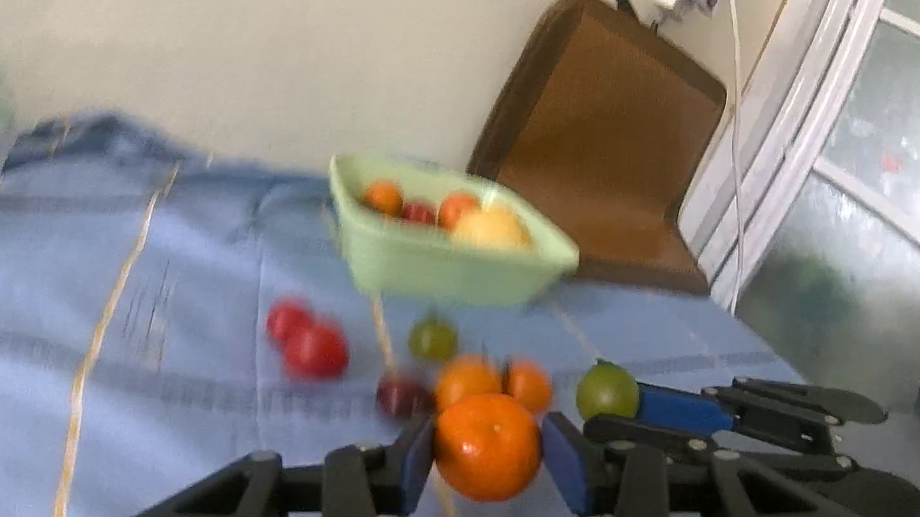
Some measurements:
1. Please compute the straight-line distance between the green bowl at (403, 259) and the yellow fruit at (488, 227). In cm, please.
Roughly 7.3 centimeters.
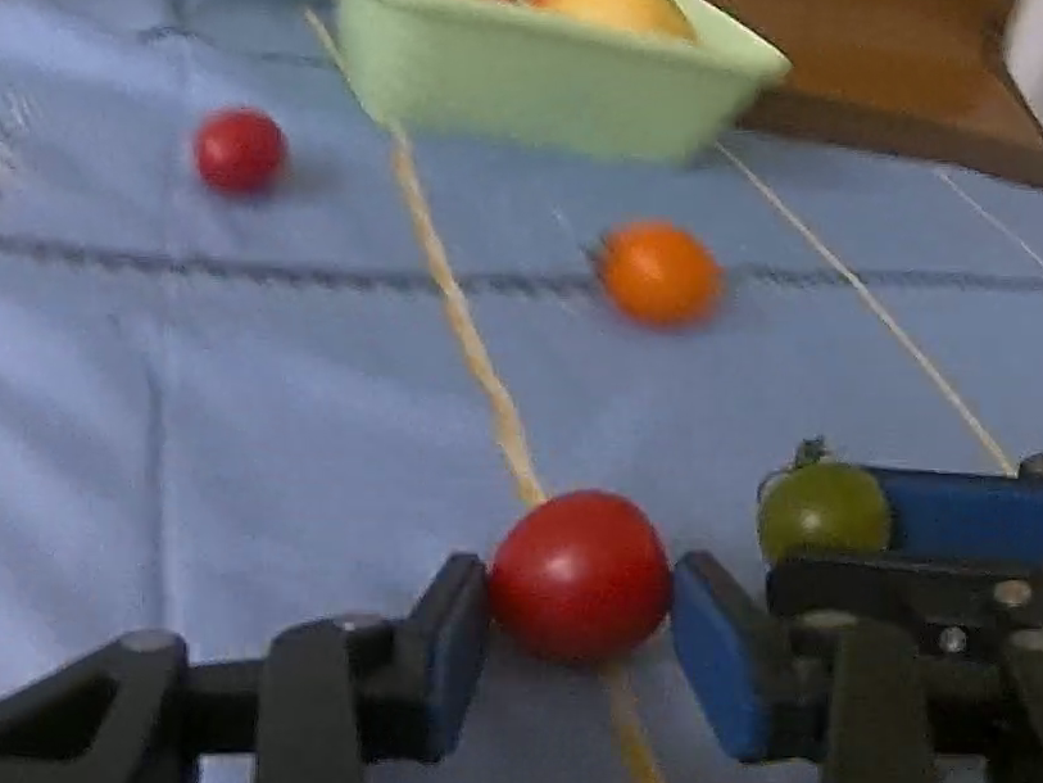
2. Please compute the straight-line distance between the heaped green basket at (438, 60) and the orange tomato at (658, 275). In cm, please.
Roughly 10.8 centimeters.
